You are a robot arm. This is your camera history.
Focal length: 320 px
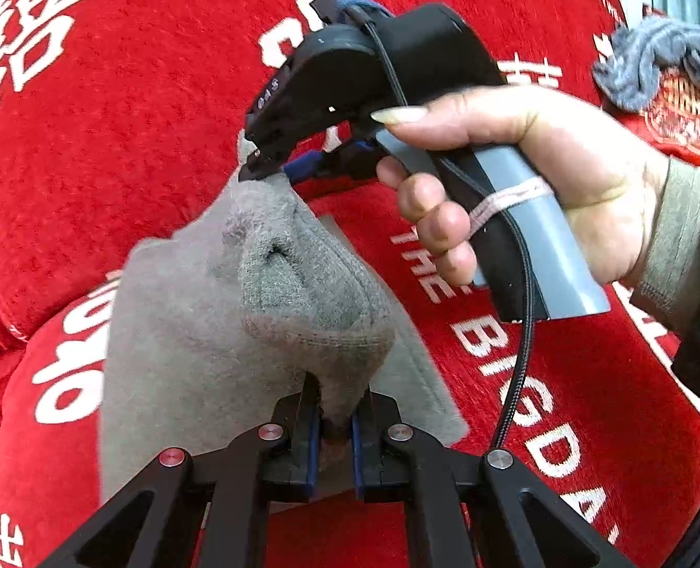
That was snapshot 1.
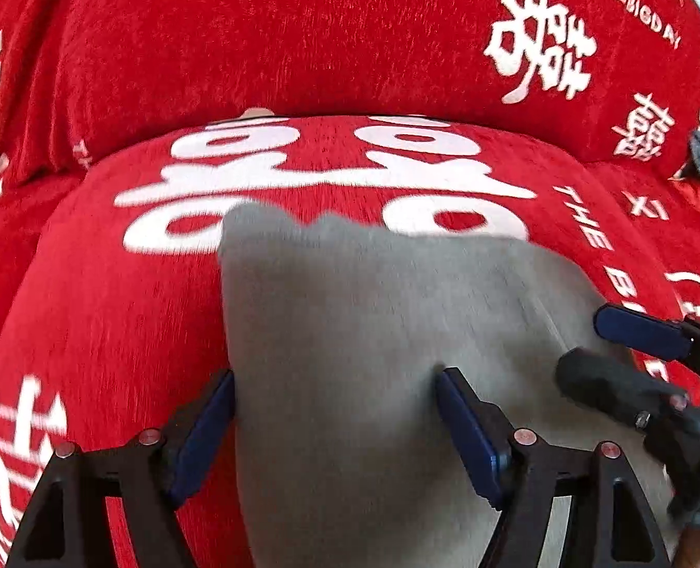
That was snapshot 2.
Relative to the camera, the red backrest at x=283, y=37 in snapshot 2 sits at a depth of 0.231m.
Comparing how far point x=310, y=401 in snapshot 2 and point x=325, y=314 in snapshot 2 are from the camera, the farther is point x=325, y=314 in snapshot 2.
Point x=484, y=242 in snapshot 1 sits 0.101m from the camera.
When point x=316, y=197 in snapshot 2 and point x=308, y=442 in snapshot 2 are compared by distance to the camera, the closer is point x=308, y=442 in snapshot 2.
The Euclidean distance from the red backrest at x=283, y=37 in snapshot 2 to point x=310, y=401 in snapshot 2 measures 0.305m.
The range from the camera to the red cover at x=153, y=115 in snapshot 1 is 0.240m.
